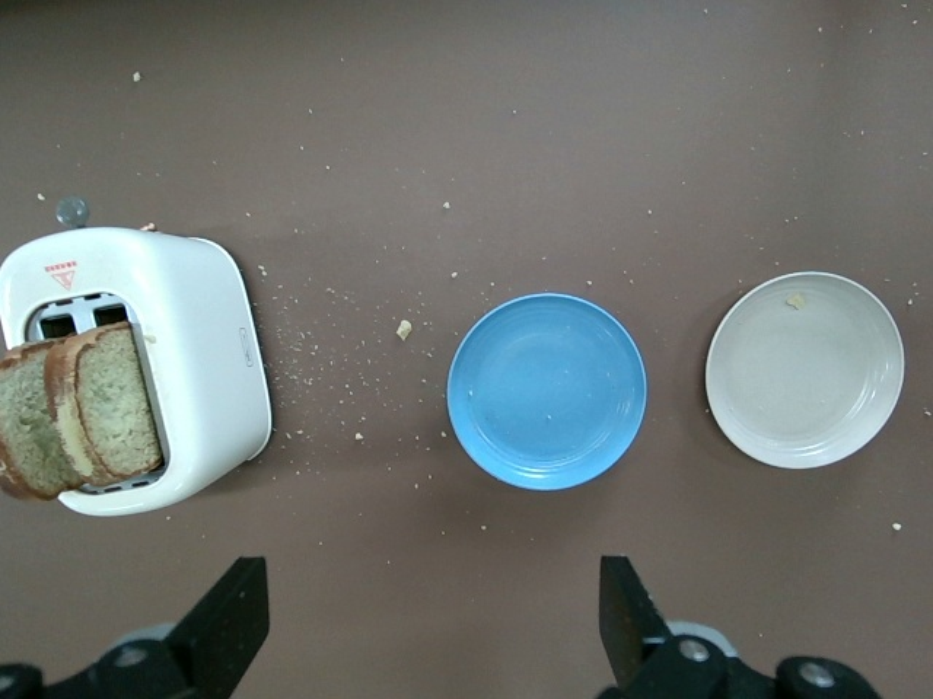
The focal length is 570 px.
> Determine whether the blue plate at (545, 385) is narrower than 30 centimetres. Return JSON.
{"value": true}
